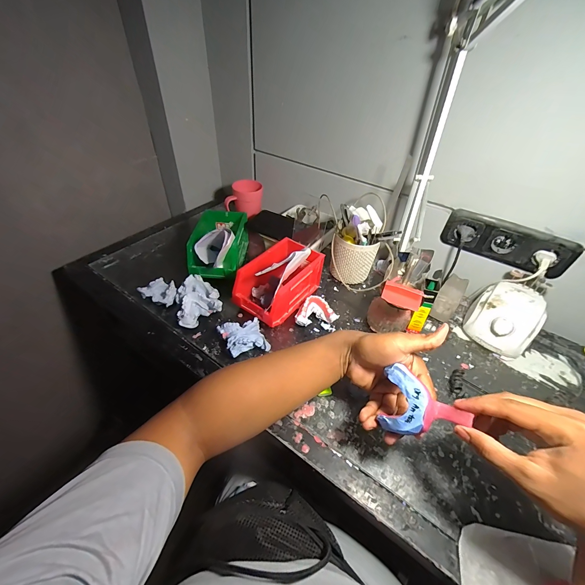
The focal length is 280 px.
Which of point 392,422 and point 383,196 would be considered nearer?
point 392,422

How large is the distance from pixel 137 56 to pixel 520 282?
91.8 cm

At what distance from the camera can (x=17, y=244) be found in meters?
0.573

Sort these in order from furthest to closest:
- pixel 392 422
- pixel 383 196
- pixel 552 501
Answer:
1. pixel 383 196
2. pixel 392 422
3. pixel 552 501

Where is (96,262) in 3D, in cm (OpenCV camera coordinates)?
(-42.7, -6.6, 60.5)

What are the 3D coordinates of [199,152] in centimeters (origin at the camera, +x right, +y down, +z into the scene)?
(-25.4, -38.1, 75.6)

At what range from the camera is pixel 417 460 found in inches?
14.87

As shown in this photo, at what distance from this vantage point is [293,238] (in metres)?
0.602

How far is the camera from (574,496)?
0.747ft

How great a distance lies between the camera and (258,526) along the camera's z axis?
0.337 m

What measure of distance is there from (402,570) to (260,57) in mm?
967

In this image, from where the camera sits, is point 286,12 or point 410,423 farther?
point 286,12

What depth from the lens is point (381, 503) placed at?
343 mm

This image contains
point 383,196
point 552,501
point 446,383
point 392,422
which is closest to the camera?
point 552,501

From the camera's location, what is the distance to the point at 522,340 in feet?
1.580

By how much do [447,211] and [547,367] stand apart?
339 millimetres

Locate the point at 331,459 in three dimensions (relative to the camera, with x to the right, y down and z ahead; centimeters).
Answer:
(5.3, 22.4, 37.4)

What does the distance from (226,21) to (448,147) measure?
2.163ft

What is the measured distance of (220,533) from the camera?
1.118 feet

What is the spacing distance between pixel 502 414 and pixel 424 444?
0.156 m

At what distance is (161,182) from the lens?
81.8cm

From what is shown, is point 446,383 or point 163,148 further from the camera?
point 163,148

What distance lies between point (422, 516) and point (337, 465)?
0.111 m
